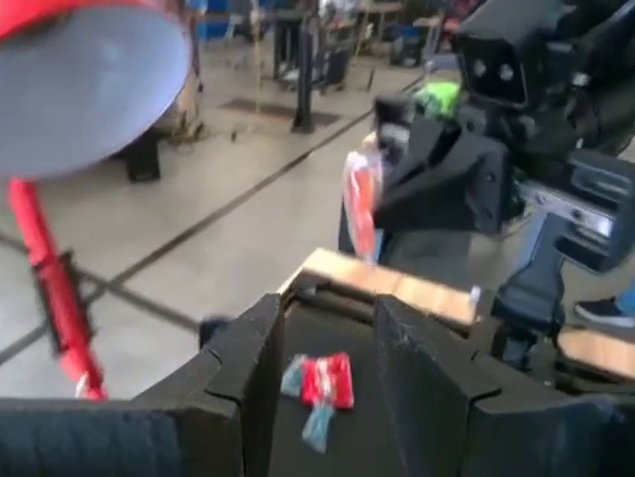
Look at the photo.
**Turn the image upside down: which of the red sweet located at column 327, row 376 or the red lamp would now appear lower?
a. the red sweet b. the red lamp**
b

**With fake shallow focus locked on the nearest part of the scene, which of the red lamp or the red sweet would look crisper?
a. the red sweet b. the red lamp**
b

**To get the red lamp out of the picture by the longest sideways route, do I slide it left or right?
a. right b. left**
a

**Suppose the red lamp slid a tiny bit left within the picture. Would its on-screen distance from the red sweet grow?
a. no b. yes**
b

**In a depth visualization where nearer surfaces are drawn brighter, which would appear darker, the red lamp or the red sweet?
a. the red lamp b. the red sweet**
b

